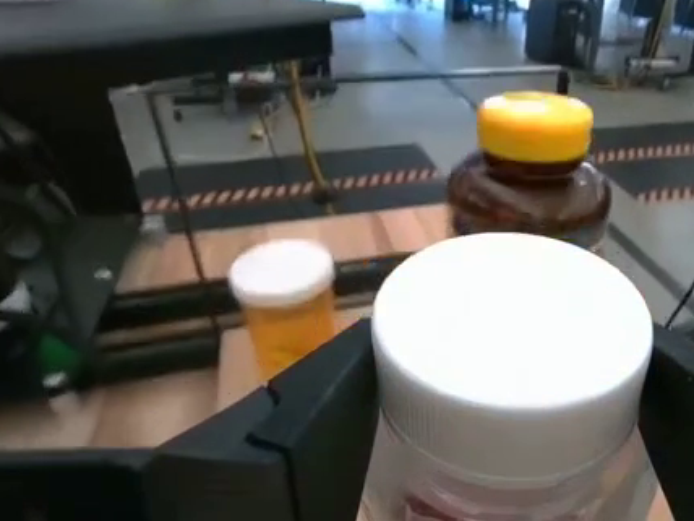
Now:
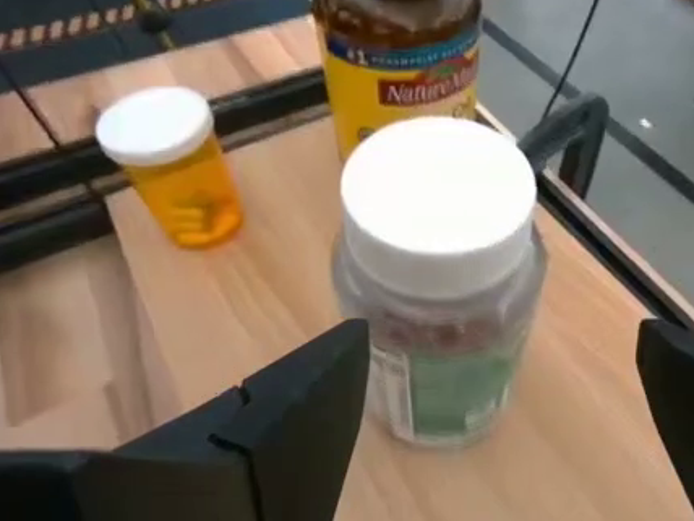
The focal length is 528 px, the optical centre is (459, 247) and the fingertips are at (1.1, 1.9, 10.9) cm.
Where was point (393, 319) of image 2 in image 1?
[429, 514]
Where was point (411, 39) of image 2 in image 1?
[534, 226]
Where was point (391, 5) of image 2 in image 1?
[520, 193]
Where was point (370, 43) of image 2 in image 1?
[494, 224]
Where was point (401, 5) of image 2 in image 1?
[529, 194]
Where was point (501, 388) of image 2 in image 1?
out of view
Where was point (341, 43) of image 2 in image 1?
[465, 221]
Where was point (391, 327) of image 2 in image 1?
out of view
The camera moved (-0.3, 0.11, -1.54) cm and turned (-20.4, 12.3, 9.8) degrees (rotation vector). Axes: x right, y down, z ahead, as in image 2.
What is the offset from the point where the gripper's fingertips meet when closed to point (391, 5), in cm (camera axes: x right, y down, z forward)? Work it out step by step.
Same point in image 1: (520, 193)
Lens distortion: small, but there's too little parallax to triangulate reliably
Estimated depth: about 20.3 cm
Right of the camera = (x - centre x) * depth / focal length = (391 - 459) * 20.3 / 528 = -2.6 cm
Down from the camera = (y - centre y) * depth / focal length = (5 - 247) * 20.3 / 528 = -9.3 cm
From the fingertips = (right, down, depth) - fingertips = (-2.6, -9.3, 20.3) - (1.1, 1.9, 10.9) = (-3.7, -11.2, 9.4) cm
Between the fingers? no
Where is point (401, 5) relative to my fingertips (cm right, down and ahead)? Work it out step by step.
Same point in image 1: (529, 194)
Lens distortion: small, but there's too little parallax to triangulate reliably
Estimated depth: about 20.4 cm
Right of the camera = (x - centre x) * depth / focal length = (401 - 459) * 20.4 / 528 = -2.2 cm
Down from the camera = (y - centre y) * depth / focal length = (5 - 247) * 20.4 / 528 = -9.3 cm
From the fingertips = (right, down, depth) - fingertips = (-2.2, -9.3, 20.4) - (1.1, 1.9, 10.9) = (-3.3, -11.2, 9.5) cm
Between the fingers? no
